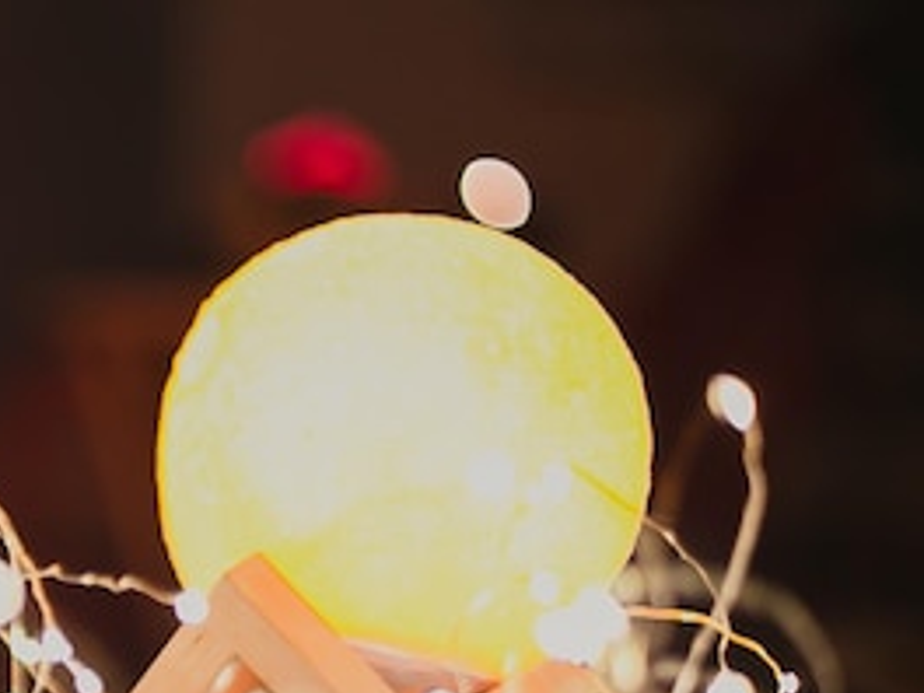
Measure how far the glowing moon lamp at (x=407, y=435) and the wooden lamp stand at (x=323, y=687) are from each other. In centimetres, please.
Somewhere around 7.5 centimetres.
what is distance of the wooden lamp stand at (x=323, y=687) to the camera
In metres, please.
Estimated at 0.957 metres.
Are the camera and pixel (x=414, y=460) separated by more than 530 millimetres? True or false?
True.
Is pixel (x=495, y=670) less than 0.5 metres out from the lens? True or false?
False.
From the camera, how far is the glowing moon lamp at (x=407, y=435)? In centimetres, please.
92.4 centimetres from the camera.
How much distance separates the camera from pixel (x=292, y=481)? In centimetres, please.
I'd say 94.7 centimetres.
